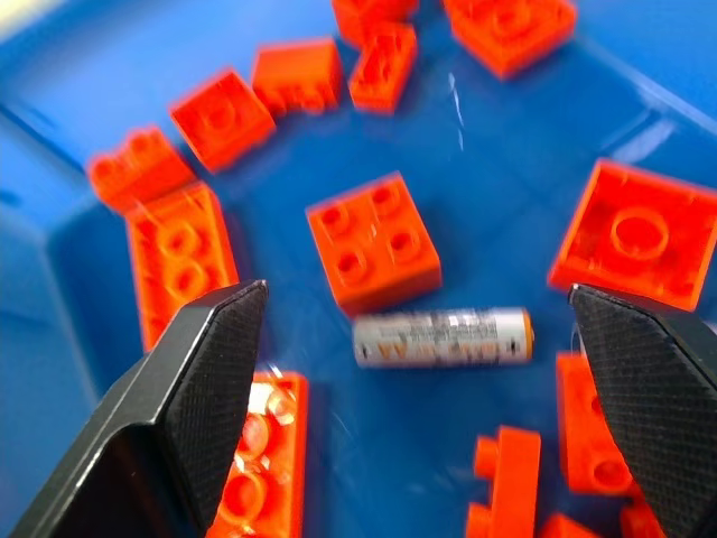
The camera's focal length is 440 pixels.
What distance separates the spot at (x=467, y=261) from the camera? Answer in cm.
Approximately 14cm.

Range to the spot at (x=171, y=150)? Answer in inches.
That's 6in.

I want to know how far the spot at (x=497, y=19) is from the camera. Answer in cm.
It's about 16cm away.

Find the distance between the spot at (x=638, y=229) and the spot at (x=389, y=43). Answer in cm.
roughly 11cm

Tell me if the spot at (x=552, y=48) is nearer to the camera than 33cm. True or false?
true

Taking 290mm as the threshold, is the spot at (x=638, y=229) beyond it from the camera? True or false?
false

